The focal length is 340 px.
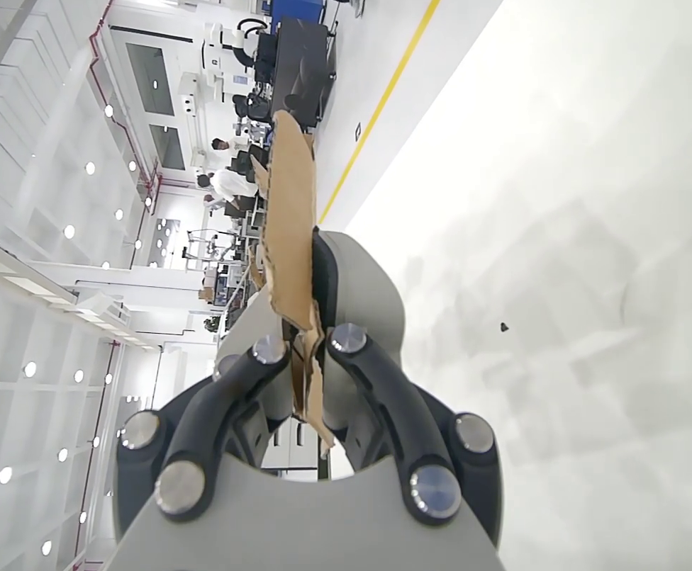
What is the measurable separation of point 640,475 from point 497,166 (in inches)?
9.90

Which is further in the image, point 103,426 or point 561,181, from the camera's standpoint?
point 103,426

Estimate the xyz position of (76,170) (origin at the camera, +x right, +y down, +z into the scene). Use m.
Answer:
(-4.380, -1.845, 4.916)

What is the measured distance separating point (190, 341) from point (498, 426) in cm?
671.6

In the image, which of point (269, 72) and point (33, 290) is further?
point (33, 290)

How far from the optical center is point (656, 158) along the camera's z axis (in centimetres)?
18.6

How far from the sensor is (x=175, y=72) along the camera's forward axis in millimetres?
5541

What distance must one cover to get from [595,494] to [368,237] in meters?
0.457

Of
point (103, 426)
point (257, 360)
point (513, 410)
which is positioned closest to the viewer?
point (257, 360)

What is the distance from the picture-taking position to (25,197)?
3890 mm

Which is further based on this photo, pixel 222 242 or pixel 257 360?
pixel 222 242

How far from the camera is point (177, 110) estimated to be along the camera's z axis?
599.6cm

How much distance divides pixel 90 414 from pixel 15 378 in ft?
6.234

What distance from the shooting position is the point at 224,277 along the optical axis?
15.675ft

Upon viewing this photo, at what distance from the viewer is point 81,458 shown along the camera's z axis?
5.437 m

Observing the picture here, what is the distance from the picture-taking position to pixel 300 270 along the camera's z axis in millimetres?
106

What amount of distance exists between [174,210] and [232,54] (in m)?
4.474

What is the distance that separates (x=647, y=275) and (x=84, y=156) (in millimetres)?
6982

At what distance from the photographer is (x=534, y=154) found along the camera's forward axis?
0.270 m

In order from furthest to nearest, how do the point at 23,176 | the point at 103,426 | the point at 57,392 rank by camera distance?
the point at 103,426
the point at 57,392
the point at 23,176

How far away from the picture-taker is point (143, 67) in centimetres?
554.3

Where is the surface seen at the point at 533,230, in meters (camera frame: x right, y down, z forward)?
(0.150, -0.044, 0.272)

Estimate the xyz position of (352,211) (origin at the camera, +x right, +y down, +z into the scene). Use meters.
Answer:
(0.033, -0.507, 2.279)
